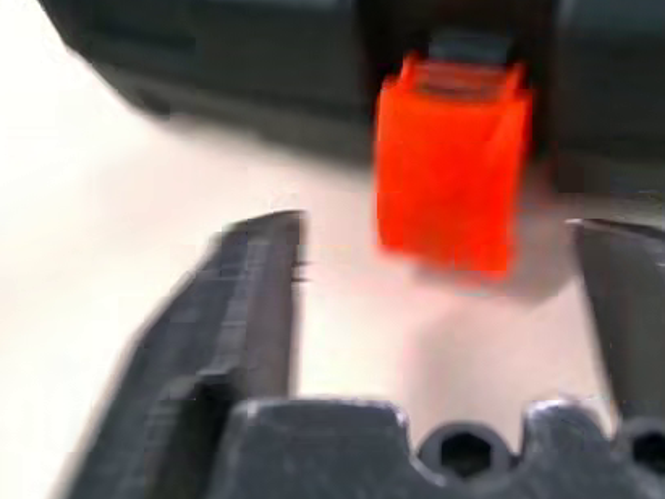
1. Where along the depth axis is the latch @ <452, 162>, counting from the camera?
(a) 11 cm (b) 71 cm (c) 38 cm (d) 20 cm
a
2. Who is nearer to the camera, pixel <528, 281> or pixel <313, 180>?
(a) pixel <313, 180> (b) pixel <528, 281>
b
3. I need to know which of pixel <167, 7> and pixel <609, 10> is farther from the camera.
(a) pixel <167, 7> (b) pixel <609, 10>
a
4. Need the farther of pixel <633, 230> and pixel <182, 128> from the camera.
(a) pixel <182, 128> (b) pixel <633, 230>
a
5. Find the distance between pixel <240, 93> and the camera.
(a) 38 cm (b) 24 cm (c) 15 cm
c
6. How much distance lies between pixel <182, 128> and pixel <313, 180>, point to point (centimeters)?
5 cm
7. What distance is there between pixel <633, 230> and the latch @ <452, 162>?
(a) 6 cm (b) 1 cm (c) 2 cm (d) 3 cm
d
